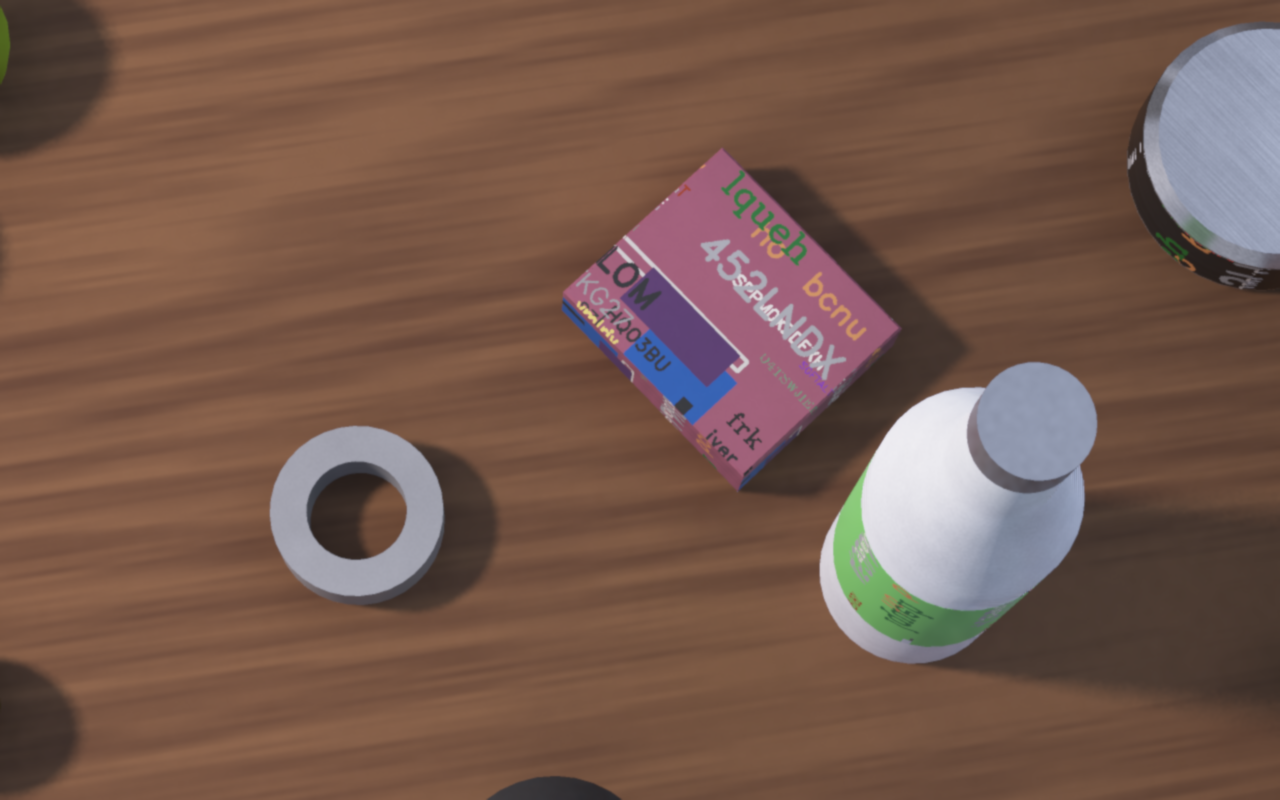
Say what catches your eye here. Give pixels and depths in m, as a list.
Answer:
- bottle (960, 513): 0.765 m

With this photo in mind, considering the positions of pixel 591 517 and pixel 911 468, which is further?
pixel 591 517

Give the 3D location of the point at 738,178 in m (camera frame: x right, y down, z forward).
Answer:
(0.032, -0.072, 0.939)

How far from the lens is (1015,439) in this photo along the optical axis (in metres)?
0.712

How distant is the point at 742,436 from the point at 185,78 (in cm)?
22.5

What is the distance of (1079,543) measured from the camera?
94.3 cm

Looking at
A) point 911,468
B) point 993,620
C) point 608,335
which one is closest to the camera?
point 911,468

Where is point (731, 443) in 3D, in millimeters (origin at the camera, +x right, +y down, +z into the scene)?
(29, 14, 919)

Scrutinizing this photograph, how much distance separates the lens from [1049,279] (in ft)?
3.157

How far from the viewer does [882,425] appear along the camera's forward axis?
94.9 cm

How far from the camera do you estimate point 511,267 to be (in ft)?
3.133

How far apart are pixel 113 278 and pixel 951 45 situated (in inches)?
11.52

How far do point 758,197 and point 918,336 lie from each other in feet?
0.238

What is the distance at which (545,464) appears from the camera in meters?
0.941

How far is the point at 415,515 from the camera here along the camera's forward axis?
0.916 m

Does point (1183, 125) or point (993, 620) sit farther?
point (1183, 125)

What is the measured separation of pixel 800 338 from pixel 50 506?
249mm

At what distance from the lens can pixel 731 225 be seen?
93.5 centimetres
